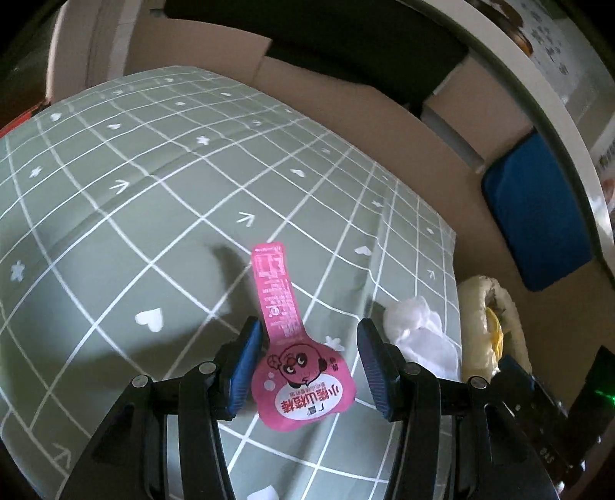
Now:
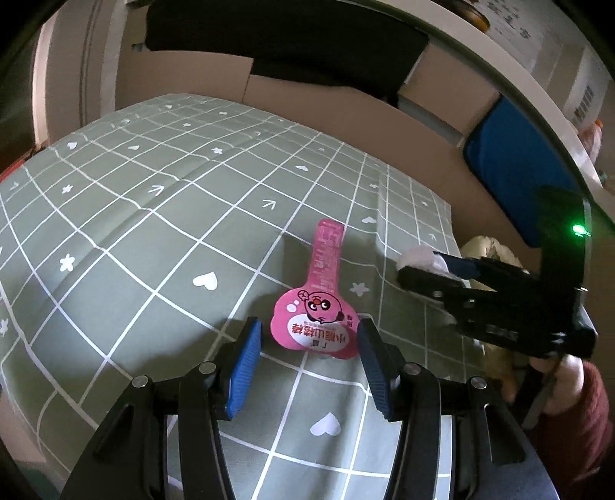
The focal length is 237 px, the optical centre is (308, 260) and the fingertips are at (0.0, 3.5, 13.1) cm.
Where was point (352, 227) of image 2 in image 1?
[342, 258]
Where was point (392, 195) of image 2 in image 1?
[396, 217]
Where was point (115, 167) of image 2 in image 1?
[87, 149]
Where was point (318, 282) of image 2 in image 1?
[282, 335]
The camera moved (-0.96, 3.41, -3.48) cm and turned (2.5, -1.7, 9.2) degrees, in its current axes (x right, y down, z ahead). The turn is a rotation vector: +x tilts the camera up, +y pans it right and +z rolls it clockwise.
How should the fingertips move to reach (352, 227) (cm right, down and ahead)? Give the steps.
In image 1: (342, 258)
Lens distortion: small
Without the rotation = (342, 258) rotated by (-2.5, 1.7, -9.2) degrees = (349, 262)
Disparity in y = 262 - 227 = 35 px
Pixels from centre = 262 - 260 = 2 px
Depth = (focal length * move down - pixels from centre * move ahead) / disparity = (237 * 3.41 - 2 * (-3.48)) / 35 = (808.17 - (-6.96)) / 35 = 815.13 / 35 = 23.3 cm
Right of the camera = (x - centre x) * depth / focal length = (352 - 308) * 23.3 / 237 = 4.3 cm
Down from the camera = (y - centre y) * depth / focal length = (227 - 260) * 23.3 / 237 = -3.2 cm
Offset = (right, down, depth) - fingertips = (4.3, -3.2, 23.3) - (0.0, 3.5, 13.1) = (4.3, -6.7, 10.2) cm
Between the fingers? no
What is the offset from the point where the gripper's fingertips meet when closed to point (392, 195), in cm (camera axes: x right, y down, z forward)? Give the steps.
In image 1: (396, 217)
Lens distortion: too large to triangulate
Estimated depth ~ 32.2 cm
Right of the camera ~ 12.2 cm
Down from the camera ~ -9.4 cm
Offset = (right, down, depth) - fingertips = (12.2, -9.4, 32.2) - (0.0, 3.5, 13.1) = (12.2, -12.9, 19.1) cm
Between the fingers? no
